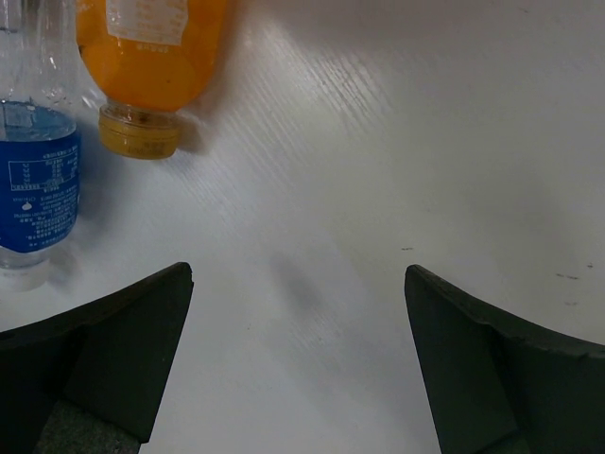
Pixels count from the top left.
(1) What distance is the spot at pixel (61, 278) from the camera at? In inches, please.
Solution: roughly 10.5 in
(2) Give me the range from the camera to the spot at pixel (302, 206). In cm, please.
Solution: roughly 21.1 cm
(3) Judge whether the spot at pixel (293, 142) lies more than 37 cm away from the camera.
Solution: no
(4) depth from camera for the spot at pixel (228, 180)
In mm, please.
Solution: roughly 218 mm
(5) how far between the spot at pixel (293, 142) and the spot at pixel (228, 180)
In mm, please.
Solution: roughly 46 mm
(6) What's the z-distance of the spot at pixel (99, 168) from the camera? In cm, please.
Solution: roughly 23.8 cm
